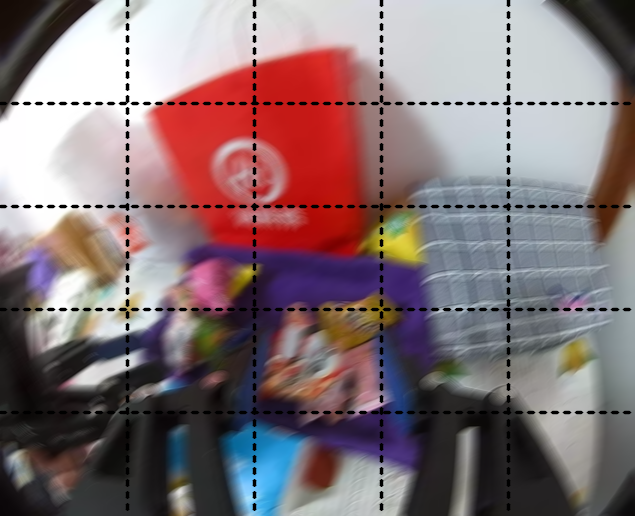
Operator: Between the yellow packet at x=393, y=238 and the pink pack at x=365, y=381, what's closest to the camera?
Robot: the pink pack
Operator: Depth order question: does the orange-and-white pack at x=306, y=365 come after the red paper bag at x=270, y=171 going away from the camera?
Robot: no
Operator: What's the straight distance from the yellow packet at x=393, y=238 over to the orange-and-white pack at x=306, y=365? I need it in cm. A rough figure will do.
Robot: 20 cm
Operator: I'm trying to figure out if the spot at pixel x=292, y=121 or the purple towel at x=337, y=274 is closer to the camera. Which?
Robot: the spot at pixel x=292, y=121
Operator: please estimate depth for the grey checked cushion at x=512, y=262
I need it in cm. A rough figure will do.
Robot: 24 cm
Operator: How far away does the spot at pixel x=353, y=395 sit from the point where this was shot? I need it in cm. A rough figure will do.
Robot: 21 cm
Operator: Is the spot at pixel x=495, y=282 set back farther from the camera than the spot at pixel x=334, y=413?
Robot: yes
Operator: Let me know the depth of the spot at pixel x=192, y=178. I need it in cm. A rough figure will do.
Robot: 26 cm
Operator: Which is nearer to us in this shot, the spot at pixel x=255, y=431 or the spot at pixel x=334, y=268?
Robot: the spot at pixel x=255, y=431
